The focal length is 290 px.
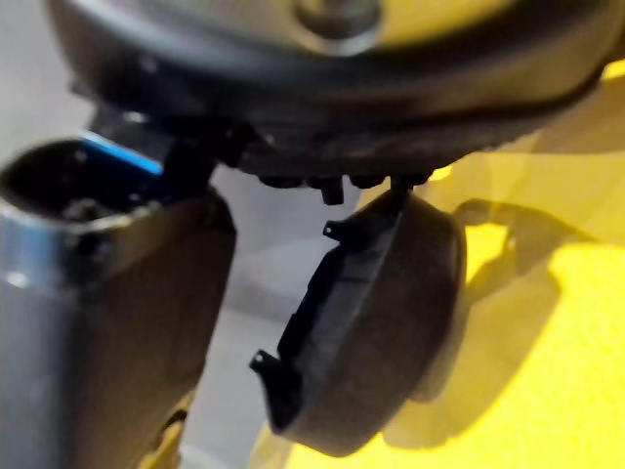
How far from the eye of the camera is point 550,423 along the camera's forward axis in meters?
0.084

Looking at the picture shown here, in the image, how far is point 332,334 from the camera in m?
0.111

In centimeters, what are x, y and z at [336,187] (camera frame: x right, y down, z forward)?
(0.6, -2.3, 12.4)

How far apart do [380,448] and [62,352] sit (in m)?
0.147

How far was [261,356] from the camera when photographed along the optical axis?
0.465ft

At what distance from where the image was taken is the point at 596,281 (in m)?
0.088

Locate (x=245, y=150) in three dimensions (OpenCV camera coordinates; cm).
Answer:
(-1.7, -2.0, 6.3)

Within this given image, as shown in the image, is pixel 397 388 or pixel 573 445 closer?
pixel 573 445

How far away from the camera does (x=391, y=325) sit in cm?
10.4

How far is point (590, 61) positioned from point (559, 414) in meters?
0.090

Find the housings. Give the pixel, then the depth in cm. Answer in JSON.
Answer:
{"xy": [376, 323], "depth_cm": 10.3}

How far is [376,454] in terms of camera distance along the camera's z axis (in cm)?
14.4

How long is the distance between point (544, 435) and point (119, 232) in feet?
0.382

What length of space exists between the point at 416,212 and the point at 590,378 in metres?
0.069

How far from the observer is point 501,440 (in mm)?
94

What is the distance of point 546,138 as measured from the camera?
0.408 ft

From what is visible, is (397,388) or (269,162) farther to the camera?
(397,388)
